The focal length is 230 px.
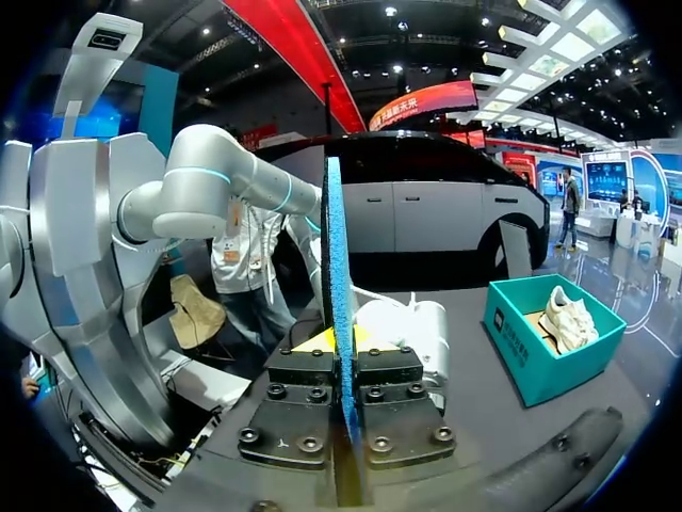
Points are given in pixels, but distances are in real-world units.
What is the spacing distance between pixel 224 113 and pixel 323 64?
280.0cm

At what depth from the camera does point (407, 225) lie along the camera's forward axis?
2.515 metres

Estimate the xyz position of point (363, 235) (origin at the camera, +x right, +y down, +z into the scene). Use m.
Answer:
(0.214, -0.125, 2.647)

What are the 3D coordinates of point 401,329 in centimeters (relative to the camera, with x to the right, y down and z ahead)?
(10.5, 15.7, 39.8)

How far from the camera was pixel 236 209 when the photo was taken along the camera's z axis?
43.44 inches

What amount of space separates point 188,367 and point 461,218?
2.759 metres

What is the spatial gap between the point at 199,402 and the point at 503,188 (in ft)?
10.322

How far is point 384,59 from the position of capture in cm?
379.8

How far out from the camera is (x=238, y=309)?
1153 millimetres

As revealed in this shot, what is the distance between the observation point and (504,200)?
2169 millimetres

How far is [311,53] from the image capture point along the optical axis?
11.753ft

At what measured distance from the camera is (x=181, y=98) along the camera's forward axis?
3.145 m

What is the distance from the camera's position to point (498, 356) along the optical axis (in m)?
0.431

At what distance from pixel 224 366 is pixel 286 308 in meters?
0.888

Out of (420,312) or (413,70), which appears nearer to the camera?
(420,312)

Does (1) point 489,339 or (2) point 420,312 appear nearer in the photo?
(2) point 420,312

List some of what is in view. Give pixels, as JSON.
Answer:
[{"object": "shoe", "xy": [570, 322]}, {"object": "insole", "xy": [338, 245]}]

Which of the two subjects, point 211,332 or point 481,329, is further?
point 211,332
